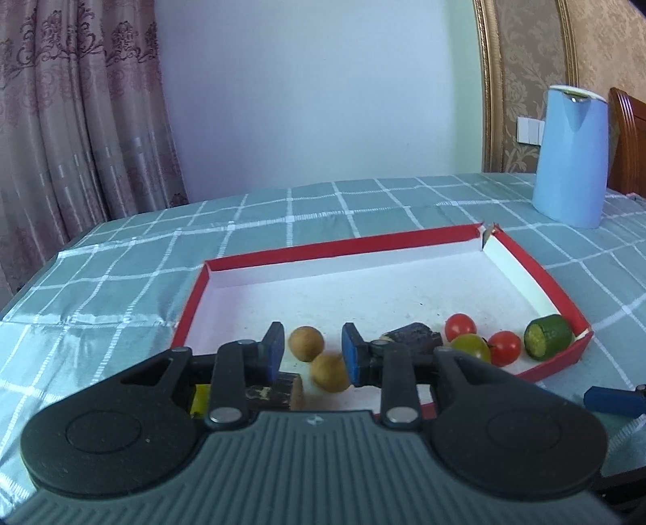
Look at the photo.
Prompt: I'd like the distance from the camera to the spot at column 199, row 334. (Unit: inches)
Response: 9.4

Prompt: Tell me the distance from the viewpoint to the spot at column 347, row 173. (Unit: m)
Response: 1.072

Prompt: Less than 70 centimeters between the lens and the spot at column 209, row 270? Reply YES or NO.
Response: YES

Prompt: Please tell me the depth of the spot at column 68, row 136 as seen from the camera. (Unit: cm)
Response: 58.7

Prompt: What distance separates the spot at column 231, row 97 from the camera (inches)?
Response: 39.2

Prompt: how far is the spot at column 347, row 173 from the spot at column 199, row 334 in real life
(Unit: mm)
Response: 938

